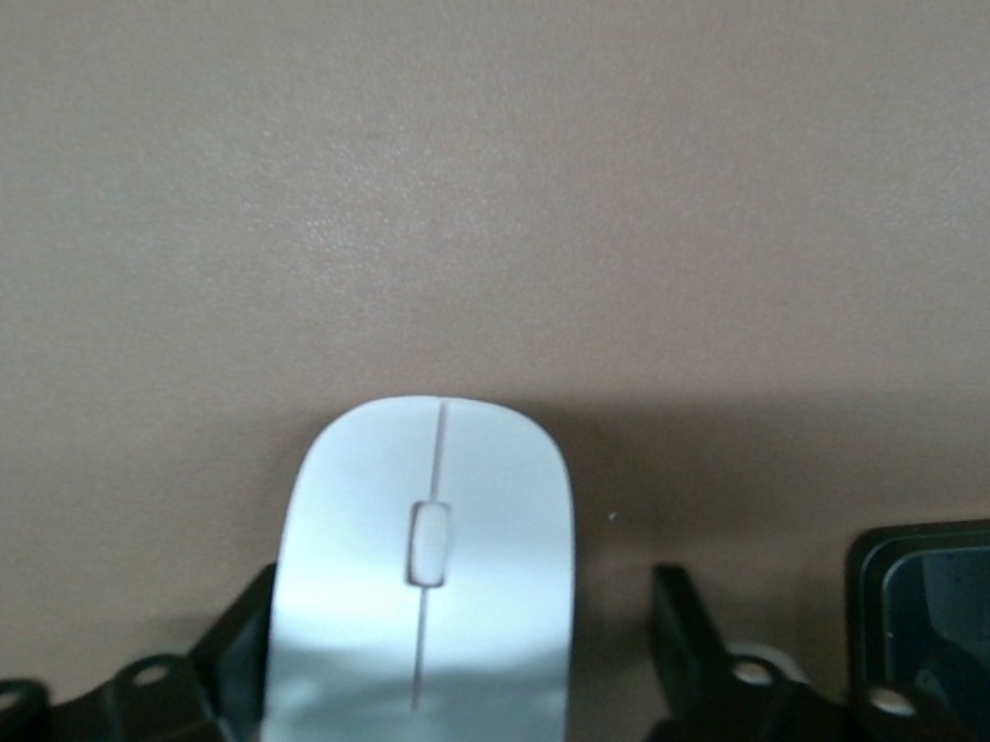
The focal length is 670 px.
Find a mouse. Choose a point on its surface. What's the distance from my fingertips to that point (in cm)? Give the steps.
Where the fingertips would meet: pixel (477, 588), depth ~ 16.4 cm
Mouse: pixel (423, 594), depth ~ 12.8 cm
Ahead = object depth - fingertip depth = 12.8 - 16.4 = -3.6 cm
Right of the fingertips ~ -0.8 cm
Down from the fingertips ~ -1.3 cm
Distance = sqrt(ahead**2 + right**2 + down**2) = sqrt((-3.6)**2 + (-0.8)**2 + (-1.3)**2) = 3.9 cm
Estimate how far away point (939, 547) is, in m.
0.151
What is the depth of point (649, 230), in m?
0.152
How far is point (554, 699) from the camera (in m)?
0.129
